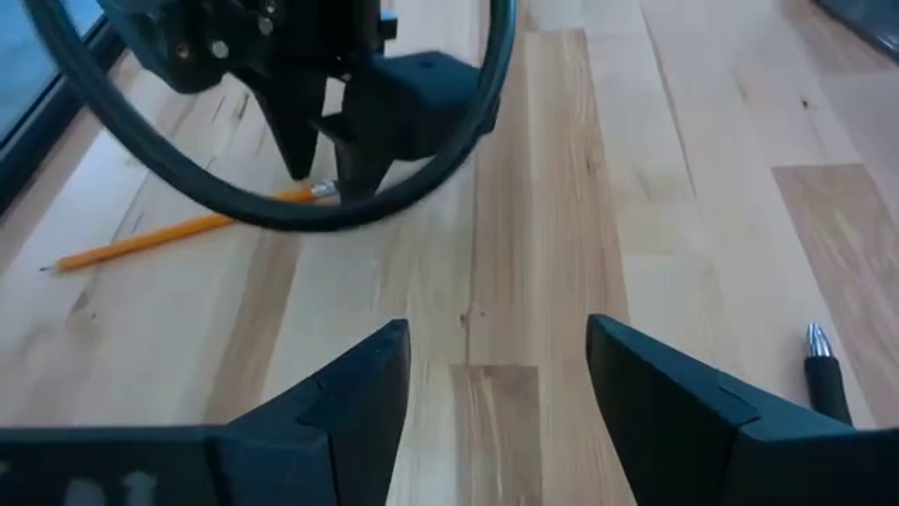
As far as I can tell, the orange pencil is 27.5 cm from the camera.
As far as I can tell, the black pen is 18.4 cm from the camera.
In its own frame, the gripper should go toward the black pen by 14.0 cm to the right and 4.9 cm down.
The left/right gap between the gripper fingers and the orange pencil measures 17.0 cm to the left.
